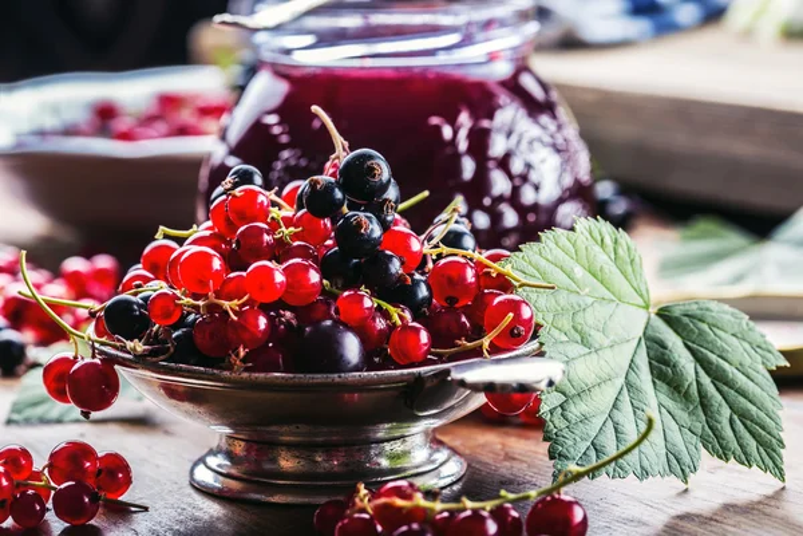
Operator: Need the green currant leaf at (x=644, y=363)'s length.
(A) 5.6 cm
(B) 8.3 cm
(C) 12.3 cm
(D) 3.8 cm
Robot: B
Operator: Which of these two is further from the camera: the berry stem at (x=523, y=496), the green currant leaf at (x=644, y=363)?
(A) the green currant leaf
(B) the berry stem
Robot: A
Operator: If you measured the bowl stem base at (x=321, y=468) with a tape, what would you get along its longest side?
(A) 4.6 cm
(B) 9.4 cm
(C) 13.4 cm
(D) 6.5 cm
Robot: D
